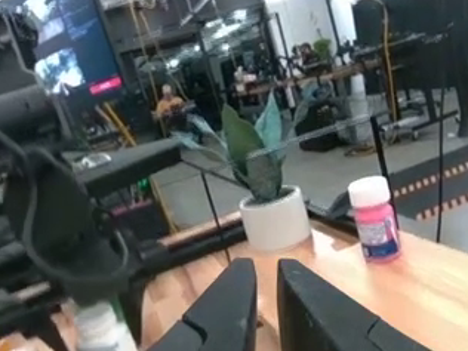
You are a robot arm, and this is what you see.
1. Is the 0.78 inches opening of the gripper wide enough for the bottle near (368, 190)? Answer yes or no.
no
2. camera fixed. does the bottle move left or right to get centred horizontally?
left
